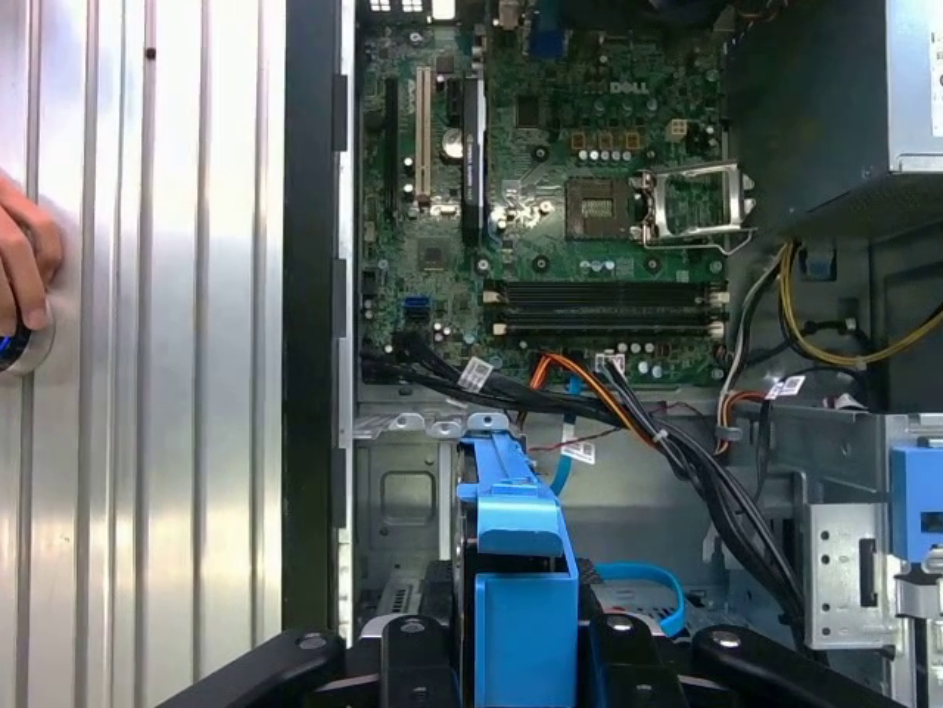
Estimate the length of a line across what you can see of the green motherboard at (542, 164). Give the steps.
Physical size ≈ 20.1 cm
Edges: (539, 349), (544, 57)
Apparent size = √((544 − 539)² + (349 − 57)²) = 292 px
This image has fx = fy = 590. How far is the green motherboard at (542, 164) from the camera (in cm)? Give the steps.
Depth = focal length × physical size / apparent size = 590 × 20.1 / 292 = 40.6 cm
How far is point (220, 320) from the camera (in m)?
0.404
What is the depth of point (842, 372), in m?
0.345
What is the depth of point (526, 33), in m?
0.388
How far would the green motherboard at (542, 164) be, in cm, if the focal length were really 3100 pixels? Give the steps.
Depth = focal length × physical size / apparent size = 3100 × 20.1 / 292 = 213.4 cm
